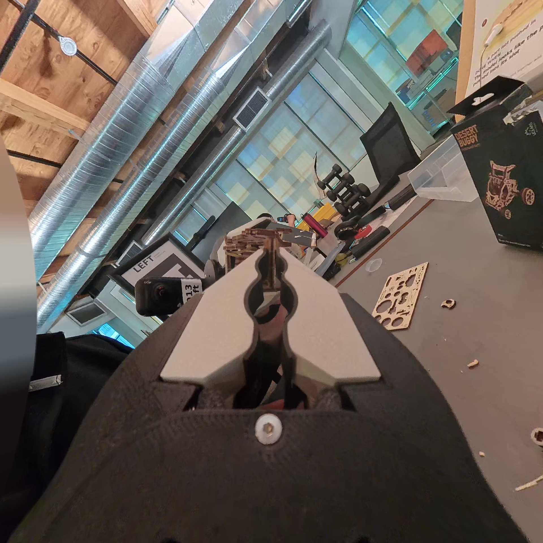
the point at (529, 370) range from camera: 204mm.
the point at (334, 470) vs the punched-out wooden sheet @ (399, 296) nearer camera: The point at (334, 470).
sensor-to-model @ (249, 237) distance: 160mm.
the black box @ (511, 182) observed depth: 257mm.
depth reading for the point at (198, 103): 2902mm.
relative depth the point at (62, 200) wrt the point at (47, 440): 2293mm.
